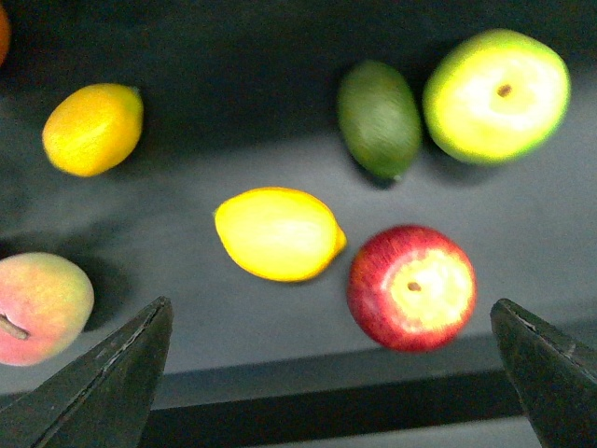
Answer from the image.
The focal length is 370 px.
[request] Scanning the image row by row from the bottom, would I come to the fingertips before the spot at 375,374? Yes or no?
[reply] no
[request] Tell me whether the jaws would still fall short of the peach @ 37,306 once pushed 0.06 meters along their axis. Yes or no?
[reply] yes
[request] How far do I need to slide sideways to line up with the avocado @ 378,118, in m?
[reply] right by 0.04
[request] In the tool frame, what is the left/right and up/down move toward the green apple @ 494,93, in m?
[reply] right by 0.11; up by 0.03
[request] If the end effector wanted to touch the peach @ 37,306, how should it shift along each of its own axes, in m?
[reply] left by 0.19; down by 0.11; forward by 0.12
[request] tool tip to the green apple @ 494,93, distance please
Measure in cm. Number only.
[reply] 19
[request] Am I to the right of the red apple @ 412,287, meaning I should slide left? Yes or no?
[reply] no
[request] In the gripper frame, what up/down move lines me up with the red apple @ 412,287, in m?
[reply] down by 0.07
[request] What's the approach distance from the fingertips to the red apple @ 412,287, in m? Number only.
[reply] 0.10
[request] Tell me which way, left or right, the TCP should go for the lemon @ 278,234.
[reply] left
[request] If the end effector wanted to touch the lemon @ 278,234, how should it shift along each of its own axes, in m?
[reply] left by 0.02; down by 0.06; forward by 0.14
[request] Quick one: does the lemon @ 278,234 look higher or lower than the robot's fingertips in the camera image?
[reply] higher
